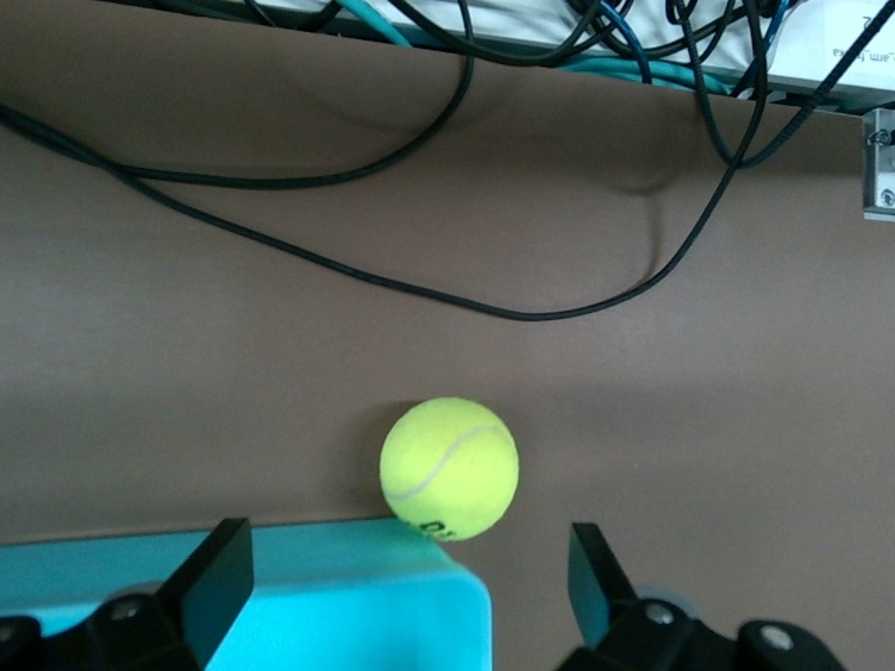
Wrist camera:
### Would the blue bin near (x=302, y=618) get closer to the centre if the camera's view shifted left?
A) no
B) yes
B

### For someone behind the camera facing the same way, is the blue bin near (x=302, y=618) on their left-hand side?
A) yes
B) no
A

